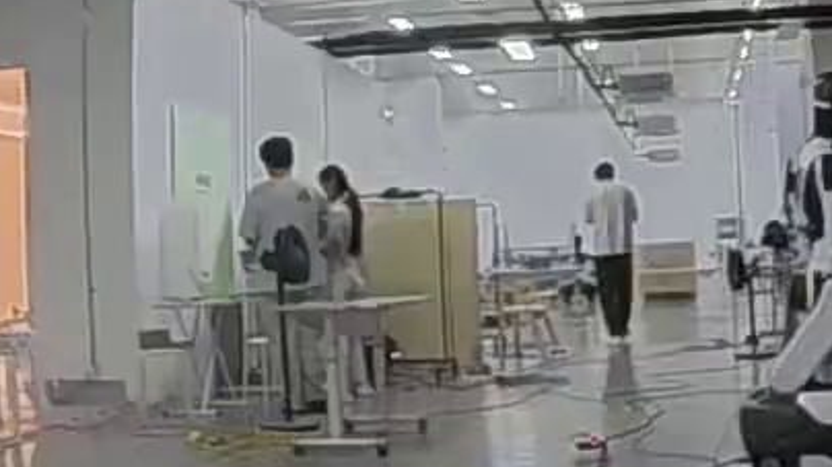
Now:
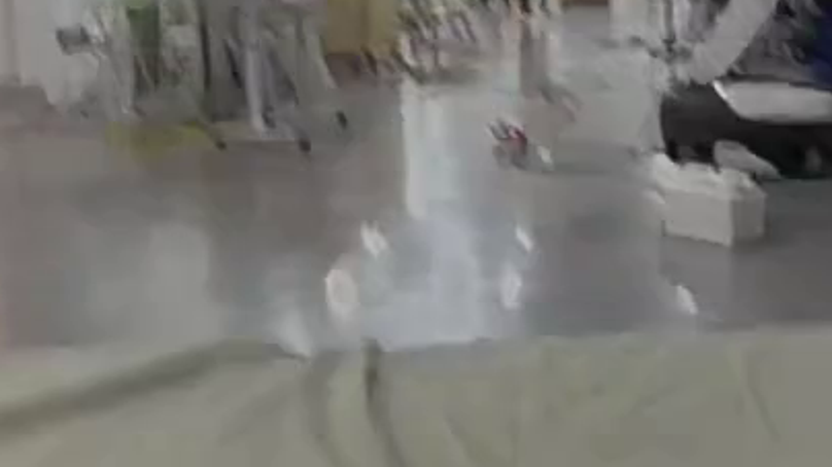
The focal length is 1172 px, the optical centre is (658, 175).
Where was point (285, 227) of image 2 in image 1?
out of view
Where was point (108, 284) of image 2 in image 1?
out of view
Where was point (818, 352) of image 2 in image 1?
out of view
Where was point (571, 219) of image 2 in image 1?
out of view
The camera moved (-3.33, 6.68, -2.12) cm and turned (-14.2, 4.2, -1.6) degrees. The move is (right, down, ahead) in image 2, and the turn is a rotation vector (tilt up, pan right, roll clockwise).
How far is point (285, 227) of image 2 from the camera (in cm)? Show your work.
Match in image 1: out of view, so can't triangulate
Estimated depth ~ 398.8 cm
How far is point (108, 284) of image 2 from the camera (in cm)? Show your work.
Match in image 1: out of view, so can't triangulate
Estimated depth ~ 330.8 cm
